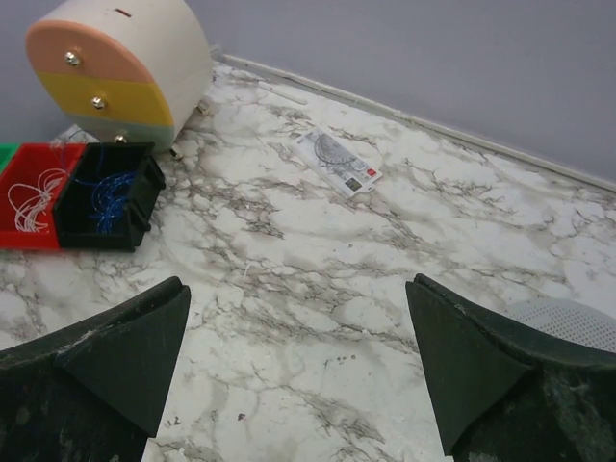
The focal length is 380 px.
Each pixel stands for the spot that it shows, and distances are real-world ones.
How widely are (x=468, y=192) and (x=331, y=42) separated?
1.257 feet

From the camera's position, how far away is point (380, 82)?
72.3 centimetres

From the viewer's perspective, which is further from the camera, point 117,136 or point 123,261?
point 117,136

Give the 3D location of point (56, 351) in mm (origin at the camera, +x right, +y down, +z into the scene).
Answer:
(-51, 24, 75)

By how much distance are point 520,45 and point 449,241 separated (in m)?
0.30

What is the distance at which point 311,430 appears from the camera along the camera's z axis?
0.44 meters

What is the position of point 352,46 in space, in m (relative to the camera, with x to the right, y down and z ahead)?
(0.078, -0.347, 0.697)

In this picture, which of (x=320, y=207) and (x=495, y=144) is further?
(x=495, y=144)

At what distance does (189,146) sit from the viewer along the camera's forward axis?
28.45 inches

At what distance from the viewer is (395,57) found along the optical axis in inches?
26.20

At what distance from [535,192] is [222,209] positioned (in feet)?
1.68

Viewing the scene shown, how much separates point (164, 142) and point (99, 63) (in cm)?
15.1

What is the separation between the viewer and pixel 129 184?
0.66 metres

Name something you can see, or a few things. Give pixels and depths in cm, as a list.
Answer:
- white disc (568, 322): 42.1 cm

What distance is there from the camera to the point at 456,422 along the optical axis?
0.10 meters

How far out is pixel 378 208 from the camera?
61.1cm

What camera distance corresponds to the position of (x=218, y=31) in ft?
2.83

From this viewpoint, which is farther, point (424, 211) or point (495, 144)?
point (495, 144)
